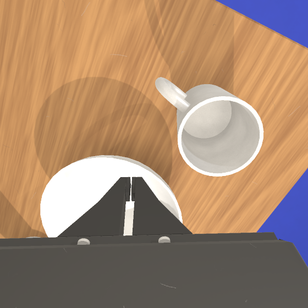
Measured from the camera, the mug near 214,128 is 0.292 m away.
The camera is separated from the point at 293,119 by 0.284 m.
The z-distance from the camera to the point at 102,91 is 0.291 m.
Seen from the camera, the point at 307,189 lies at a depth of 1.163 m.
